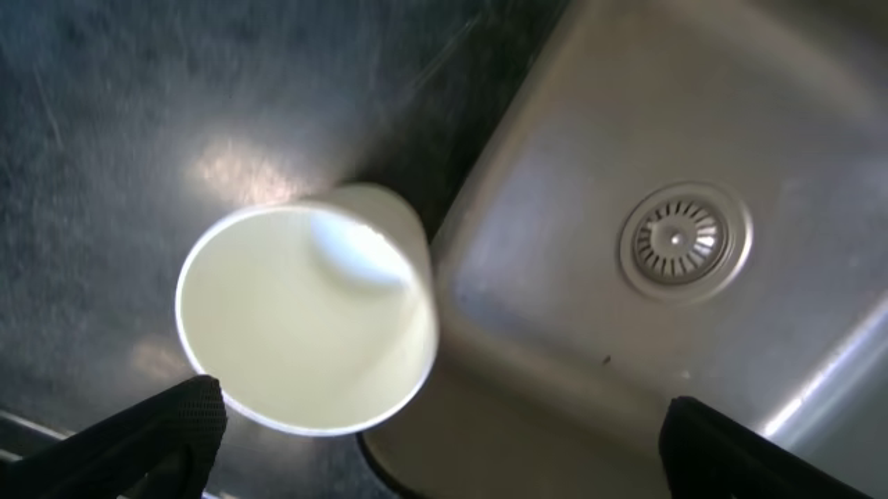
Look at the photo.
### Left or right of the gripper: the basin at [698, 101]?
right

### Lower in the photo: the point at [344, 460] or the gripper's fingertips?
the point at [344, 460]

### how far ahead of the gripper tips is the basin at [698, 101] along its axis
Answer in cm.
about 12.4 centimeters

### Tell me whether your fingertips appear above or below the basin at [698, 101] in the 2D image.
below

